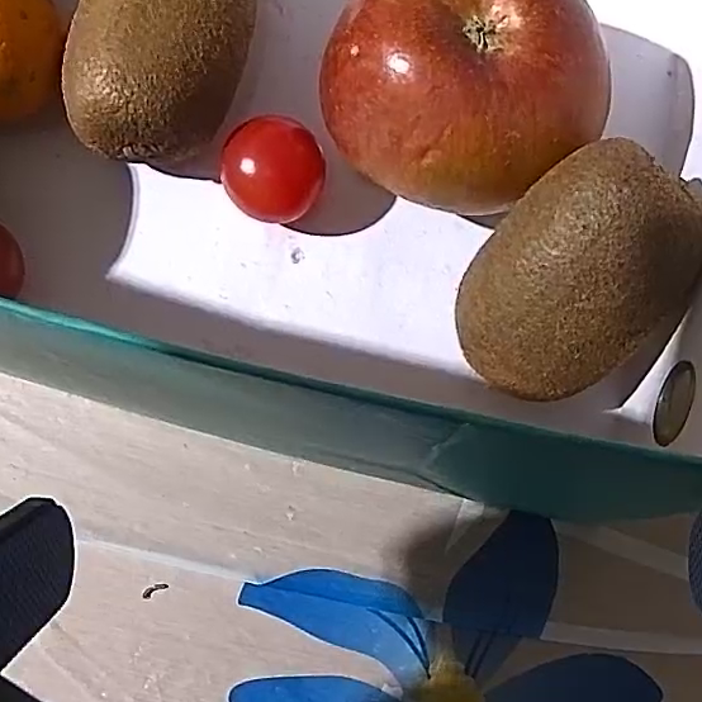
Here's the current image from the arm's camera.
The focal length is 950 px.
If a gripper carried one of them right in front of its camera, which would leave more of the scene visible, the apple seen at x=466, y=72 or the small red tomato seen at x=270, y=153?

The small red tomato

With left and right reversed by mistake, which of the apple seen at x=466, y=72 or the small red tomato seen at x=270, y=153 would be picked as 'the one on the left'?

The apple

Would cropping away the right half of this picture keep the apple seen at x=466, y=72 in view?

No

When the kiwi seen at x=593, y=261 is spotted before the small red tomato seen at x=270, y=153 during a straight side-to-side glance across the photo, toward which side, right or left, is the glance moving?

Left

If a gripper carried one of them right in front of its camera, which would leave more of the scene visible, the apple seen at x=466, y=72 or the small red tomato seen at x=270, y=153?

The small red tomato

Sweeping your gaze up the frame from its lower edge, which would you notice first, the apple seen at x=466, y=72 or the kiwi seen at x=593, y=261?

The kiwi

